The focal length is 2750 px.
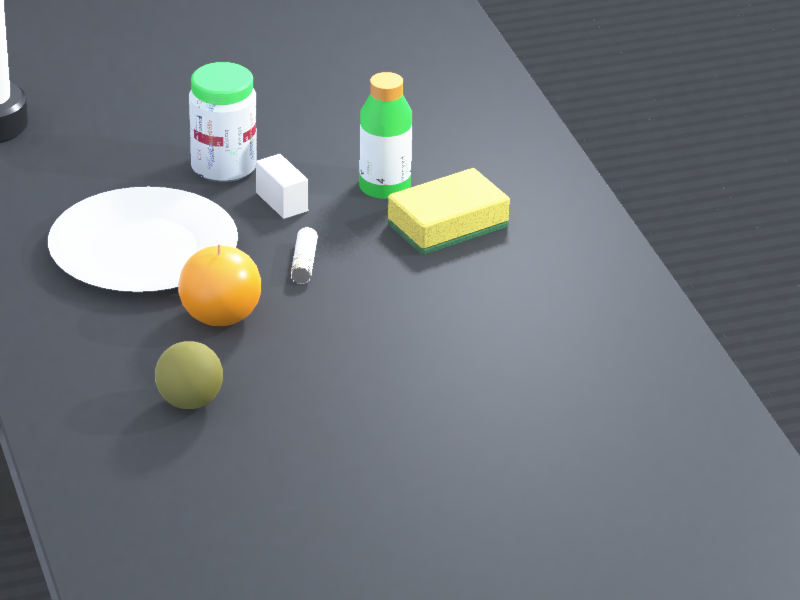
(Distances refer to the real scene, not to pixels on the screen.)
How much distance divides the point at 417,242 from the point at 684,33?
2155mm

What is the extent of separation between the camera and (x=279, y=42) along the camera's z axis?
9.213ft

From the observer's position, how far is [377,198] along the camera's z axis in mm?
2570

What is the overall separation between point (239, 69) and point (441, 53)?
304mm

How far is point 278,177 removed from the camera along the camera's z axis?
8.296 ft

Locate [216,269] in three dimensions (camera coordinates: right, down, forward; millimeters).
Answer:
(-158, -26, 2357)

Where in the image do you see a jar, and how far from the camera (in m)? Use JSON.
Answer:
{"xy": [222, 122], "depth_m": 2.543}

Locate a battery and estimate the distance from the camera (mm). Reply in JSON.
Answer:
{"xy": [304, 255], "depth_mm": 2457}

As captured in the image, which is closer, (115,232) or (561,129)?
(115,232)

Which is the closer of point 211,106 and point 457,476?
point 457,476

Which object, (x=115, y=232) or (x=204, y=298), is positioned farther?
(x=115, y=232)

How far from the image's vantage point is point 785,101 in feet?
14.387

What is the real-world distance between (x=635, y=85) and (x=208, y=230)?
2.015 metres

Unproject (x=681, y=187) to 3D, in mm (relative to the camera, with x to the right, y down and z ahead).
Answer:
(428, -171, 4170)

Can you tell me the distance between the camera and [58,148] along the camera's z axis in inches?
103.63

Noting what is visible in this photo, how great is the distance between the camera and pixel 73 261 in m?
2.454

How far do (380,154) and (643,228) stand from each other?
1.579m

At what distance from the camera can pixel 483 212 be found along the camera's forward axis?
2.506 meters

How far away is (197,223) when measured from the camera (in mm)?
2514
